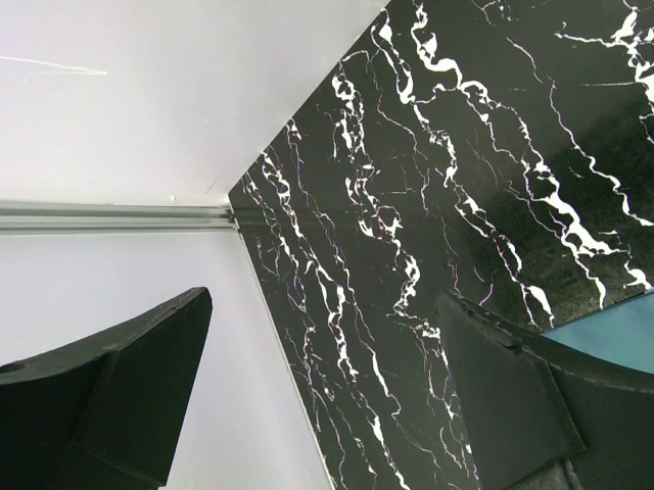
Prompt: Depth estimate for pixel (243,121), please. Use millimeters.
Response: 506 millimeters

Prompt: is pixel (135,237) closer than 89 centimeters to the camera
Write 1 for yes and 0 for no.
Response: 1

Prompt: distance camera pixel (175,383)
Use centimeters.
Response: 11.8 centimeters

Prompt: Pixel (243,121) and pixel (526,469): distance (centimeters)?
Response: 49.4 centimeters

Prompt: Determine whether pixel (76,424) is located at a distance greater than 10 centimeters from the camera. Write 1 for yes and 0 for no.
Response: 0

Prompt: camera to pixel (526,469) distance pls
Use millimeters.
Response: 85 millimeters

